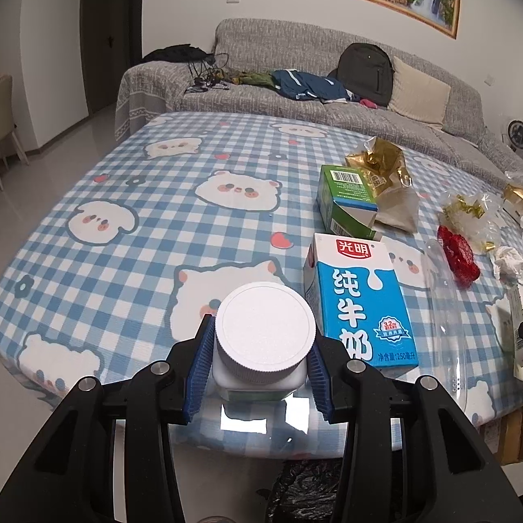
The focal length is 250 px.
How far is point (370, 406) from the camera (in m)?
0.06
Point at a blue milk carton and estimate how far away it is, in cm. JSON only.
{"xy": [352, 294], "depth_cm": 15.5}
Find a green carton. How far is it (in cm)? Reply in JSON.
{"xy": [345, 198], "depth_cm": 21.7}
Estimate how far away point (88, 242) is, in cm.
22.1
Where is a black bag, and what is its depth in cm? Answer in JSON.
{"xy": [366, 71], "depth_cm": 101.5}
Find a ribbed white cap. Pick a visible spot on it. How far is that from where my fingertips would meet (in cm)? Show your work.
Where the fingertips would meet: pixel (256, 326), depth ≈ 13.1 cm
Ribbed white cap: pixel (264, 321), depth ≈ 8.7 cm
Forward = object depth − fingertip depth = 8.7 − 13.1 = -4.4 cm
Right of the fingertips ≈ 0.3 cm
Down from the fingertips ≈ -1.3 cm
Distance = √(forward² + right² + down²) = √((-4.4)² + 0.3² + (-1.3)²) = 4.6 cm
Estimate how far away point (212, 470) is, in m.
0.41
